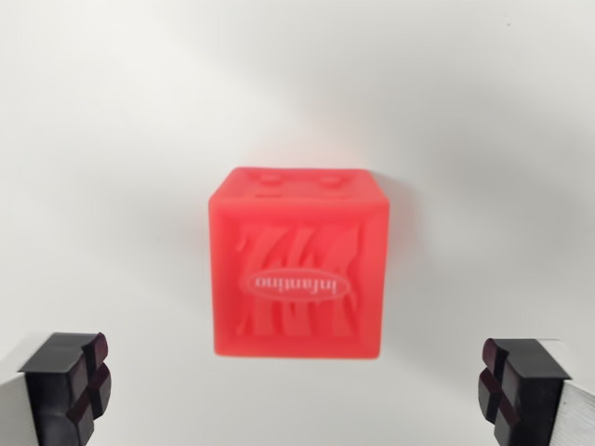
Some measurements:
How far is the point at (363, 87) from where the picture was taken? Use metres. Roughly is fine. It's 0.18 metres away.
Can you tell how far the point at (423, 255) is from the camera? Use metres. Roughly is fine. Approximately 0.20 metres.
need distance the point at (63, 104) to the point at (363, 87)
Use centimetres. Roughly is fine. 12 centimetres
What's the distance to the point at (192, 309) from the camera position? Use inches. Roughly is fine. It's 8 inches away.
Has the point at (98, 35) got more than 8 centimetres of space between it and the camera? yes
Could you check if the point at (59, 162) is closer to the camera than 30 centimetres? yes
